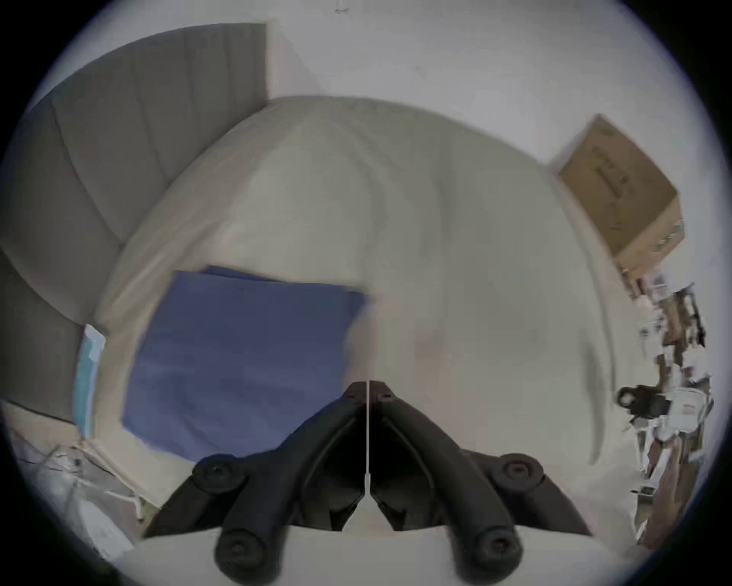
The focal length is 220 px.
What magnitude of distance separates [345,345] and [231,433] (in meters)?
0.143

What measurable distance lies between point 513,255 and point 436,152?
33.6cm

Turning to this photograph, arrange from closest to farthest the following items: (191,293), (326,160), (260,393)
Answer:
(260,393), (191,293), (326,160)

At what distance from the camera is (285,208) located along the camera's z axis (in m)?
0.276

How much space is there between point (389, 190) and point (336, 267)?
184mm

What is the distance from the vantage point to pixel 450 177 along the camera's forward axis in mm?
410

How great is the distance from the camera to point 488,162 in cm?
54.1

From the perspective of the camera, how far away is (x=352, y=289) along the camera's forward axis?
0.238 metres

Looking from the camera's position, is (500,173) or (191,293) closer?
(191,293)

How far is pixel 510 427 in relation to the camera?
7.71 inches

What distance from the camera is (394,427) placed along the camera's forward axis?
7.0 centimetres

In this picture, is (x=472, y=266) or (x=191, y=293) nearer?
(x=191, y=293)

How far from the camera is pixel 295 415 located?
16.7 centimetres

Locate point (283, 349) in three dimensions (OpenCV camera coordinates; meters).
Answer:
(-0.079, 0.052, 0.191)

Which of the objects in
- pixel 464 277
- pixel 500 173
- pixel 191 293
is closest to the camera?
pixel 191 293

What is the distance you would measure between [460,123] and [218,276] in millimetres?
1067

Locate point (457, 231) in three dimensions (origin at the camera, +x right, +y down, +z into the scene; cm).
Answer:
(14.7, -10.2, 32.3)

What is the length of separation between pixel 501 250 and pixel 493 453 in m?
0.319

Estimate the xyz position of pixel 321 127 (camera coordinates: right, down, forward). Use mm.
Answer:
(-109, -409, 424)

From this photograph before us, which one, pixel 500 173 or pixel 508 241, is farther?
pixel 500 173

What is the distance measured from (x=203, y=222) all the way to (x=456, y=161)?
22.60 inches

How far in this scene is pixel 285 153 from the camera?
34.2 cm

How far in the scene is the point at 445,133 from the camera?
580mm
